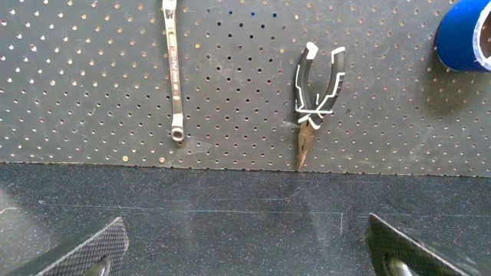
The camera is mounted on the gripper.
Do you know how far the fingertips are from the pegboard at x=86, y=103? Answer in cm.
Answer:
Approx. 31.4 cm.
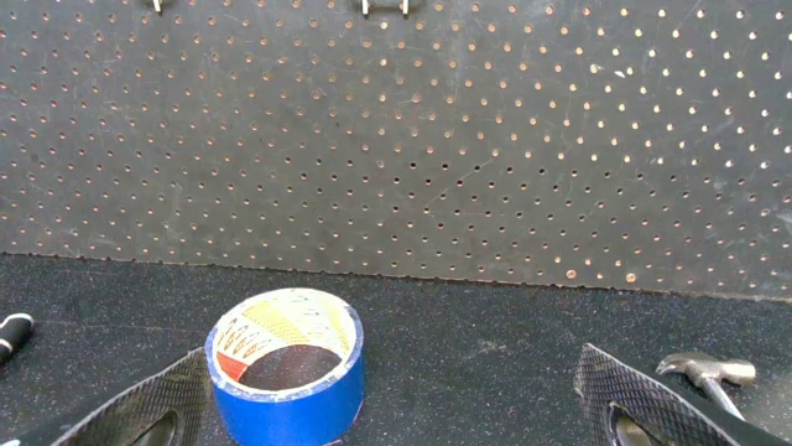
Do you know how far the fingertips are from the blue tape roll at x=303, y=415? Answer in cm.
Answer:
Approx. 13.9 cm.
